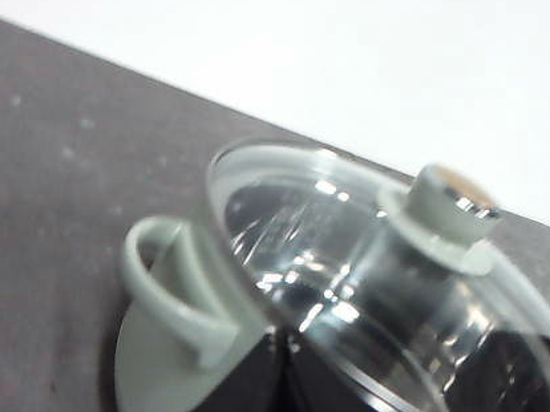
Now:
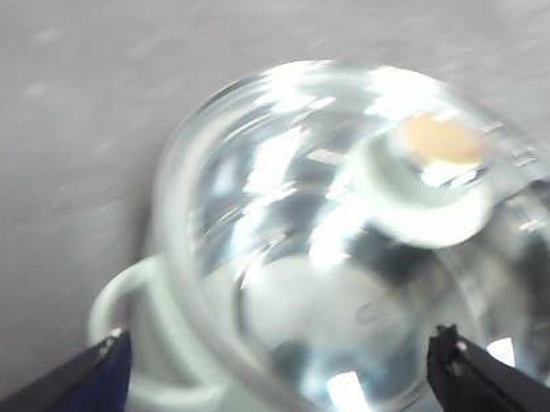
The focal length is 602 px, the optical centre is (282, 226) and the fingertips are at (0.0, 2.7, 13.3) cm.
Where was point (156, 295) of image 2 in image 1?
[186, 245]
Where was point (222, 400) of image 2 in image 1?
[231, 342]
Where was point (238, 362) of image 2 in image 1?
[265, 299]
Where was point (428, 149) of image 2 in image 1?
[457, 187]
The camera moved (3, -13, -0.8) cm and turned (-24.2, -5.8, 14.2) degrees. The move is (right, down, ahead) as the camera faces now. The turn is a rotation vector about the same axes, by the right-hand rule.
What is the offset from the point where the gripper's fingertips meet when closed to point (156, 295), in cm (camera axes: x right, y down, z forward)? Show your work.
Same point in image 1: (186, 245)
Lens distortion: small
Without the rotation = (186, 245) rotated by (24.2, 5.8, -14.2) degrees = (218, 0)
Disparity in y = 0 - 295 = -295 px
Pixels from centre = 0 - 226 = -226 px
Depth = (focal length · move down - pixels from centre · move ahead) / disparity = (602 · (-13) - (-226) · (-0.8)) / (-295) = (-7826 - 180.8) / (-295) = -8006.8 / (-295) = 27.1 cm
Right of the camera = (x - centre x) · depth / focal length = (156 - 282) · 27.1 / 602 = -5.7 cm
Down from the camera = (y - centre y) · depth / focal length = (295 - 226) · 27.1 / 602 = 3.1 cm
From the fingertips = (right, down, depth) - fingertips = (-5.7, 3.1, 27.1) - (0.0, 2.7, 13.3) = (-5.7, 0.4, 13.8) cm
Between the fingers? no
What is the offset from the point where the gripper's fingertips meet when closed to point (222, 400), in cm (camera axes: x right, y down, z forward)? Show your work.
Same point in image 1: (231, 342)
Lens distortion: small
Without the rotation = (231, 342) rotated by (24.2, 5.8, -14.2) degrees = (290, 88)
Disparity in y = 88 - 400 = -312 px
Pixels from centre = 88 - 226 = -138 px
Depth = (focal length · move down - pixels from centre · move ahead) / disparity = (602 · (-13) - (-138) · (-0.8)) / (-312) = (-7826 - 110.4) / (-312) = -7936.4 / (-312) = 25.4 cm
Right of the camera = (x - centre x) · depth / focal length = (222 - 282) · 25.4 / 602 = -2.5 cm
Down from the camera = (y - centre y) · depth / focal length = (400 - 226) · 25.4 / 602 = 7.3 cm
From the fingertips = (right, down, depth) - fingertips = (-2.5, 7.3, 25.4) - (0.0, 2.7, 13.3) = (-2.5, 4.6, 12.1) cm
Between the fingers? no
